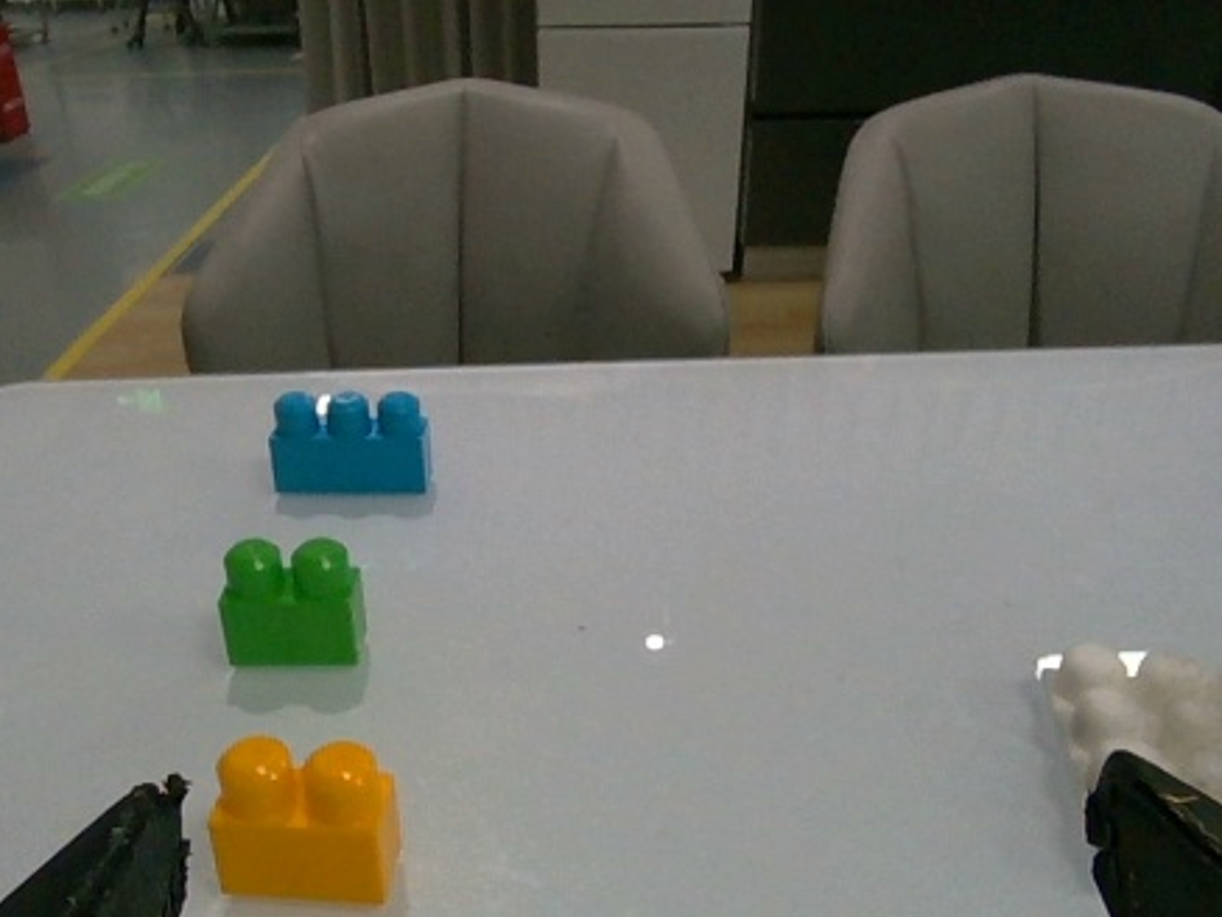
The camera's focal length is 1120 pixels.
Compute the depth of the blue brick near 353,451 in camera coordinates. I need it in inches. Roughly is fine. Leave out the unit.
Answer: 27
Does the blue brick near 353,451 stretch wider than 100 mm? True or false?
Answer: false
